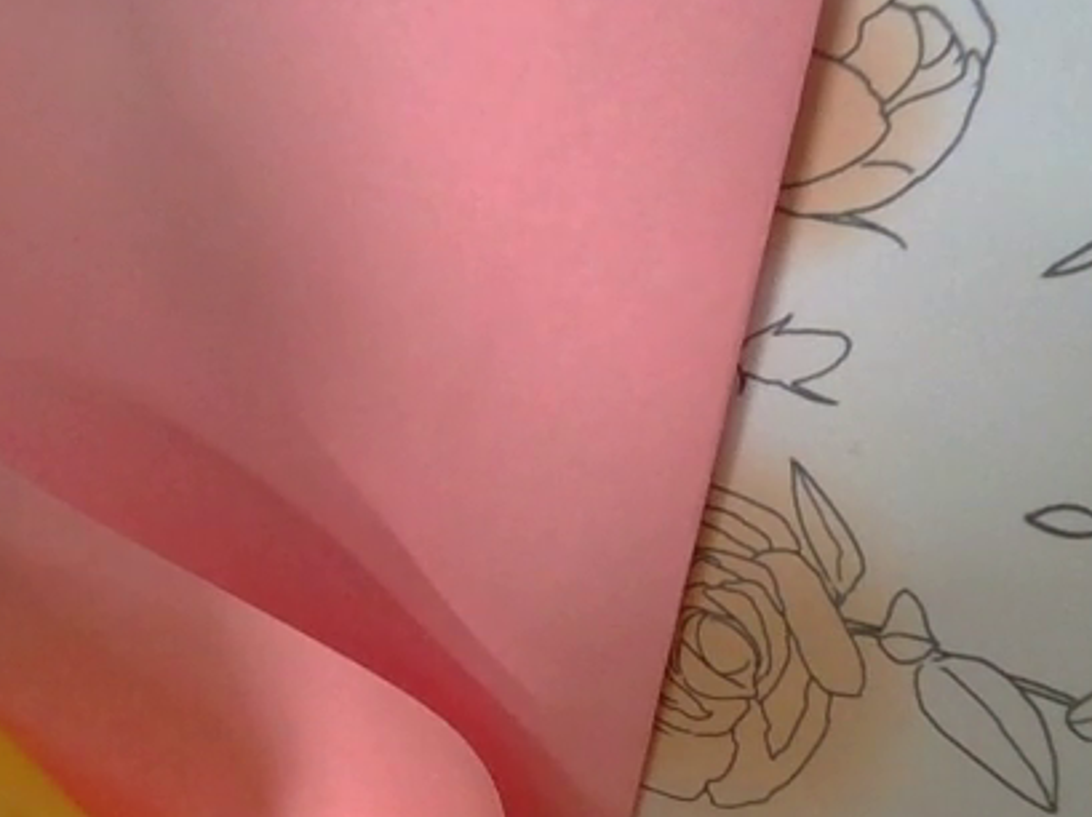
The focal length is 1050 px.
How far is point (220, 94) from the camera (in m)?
0.095
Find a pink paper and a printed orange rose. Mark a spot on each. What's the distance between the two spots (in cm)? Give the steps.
Pink paper: pixel (321, 244), depth ≈ 9.2 cm
Printed orange rose: pixel (762, 658), depth ≈ 7.7 cm
Gap across the image ≈ 5.0 cm
Depth gap = 9.2 − 7.7 = 1.5 cm
Distance = √(gap across the image² + depth gap²) = √(5.0² + 1.5²) = 5.2 cm
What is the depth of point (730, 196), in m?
0.073
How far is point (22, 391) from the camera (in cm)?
10.9
